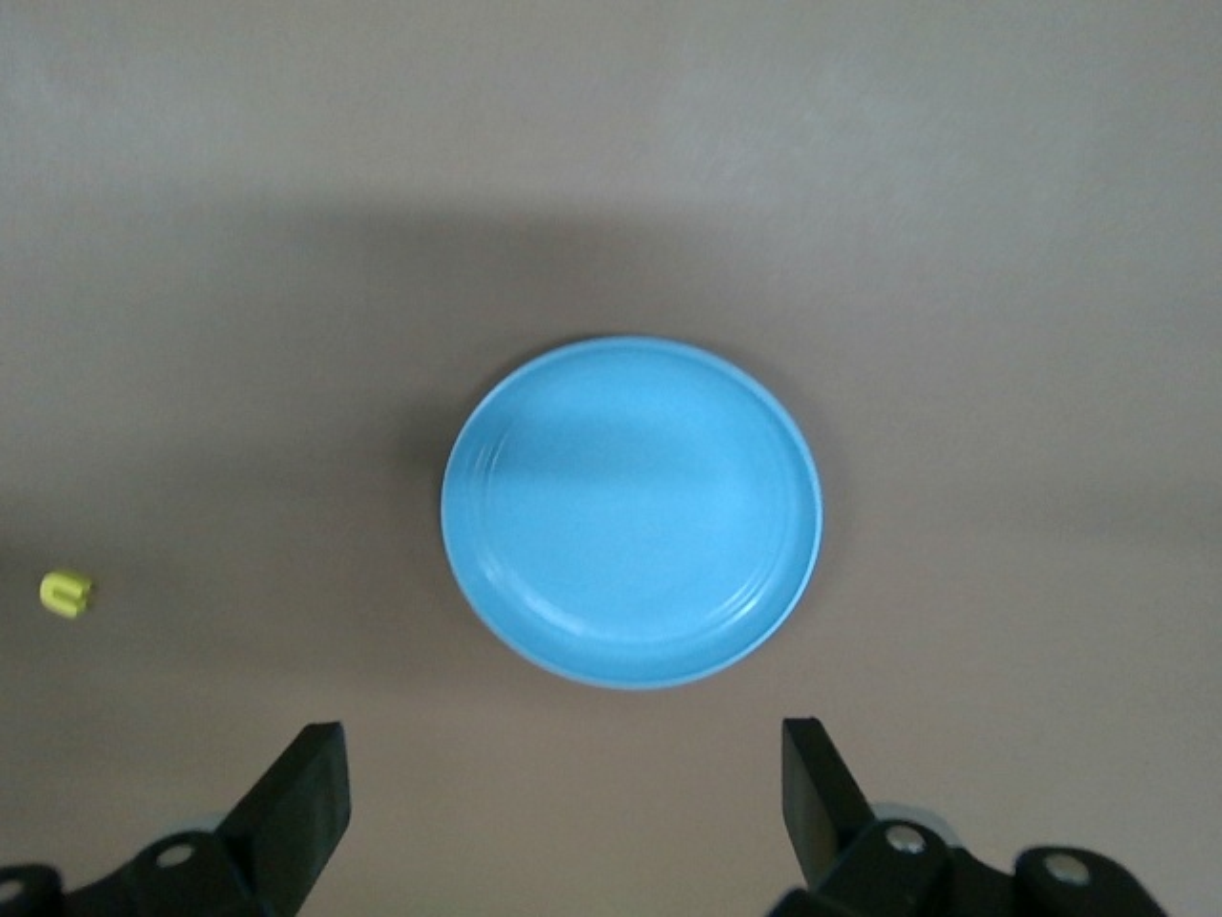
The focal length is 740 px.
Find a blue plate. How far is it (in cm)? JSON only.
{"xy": [634, 507], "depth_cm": 39.9}
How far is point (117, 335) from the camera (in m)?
0.39
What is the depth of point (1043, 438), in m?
0.38
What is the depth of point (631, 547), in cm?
40.6
